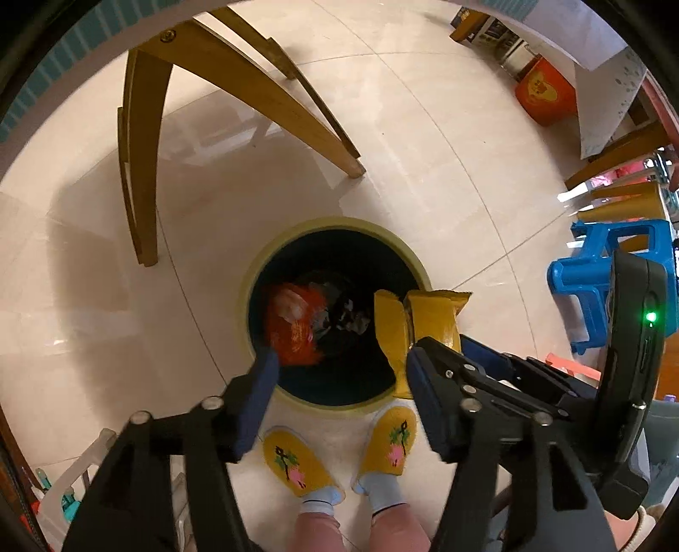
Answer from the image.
* **camera depth of the spot at pixel (346, 342):** 19.5 inches.
* **the spot at pixel (472, 155) distance from lens:** 23.8 inches.
* **shallower of the spot at pixel (409, 431) and the spot at pixel (442, 114):** The spot at pixel (409, 431).
* **the spot at pixel (477, 401) depth:** 3.0 inches.
* **distance camera to the spot at pixel (329, 369):** 16.8 inches.
* **depth reading for the spot at pixel (258, 458):** 19.1 inches.
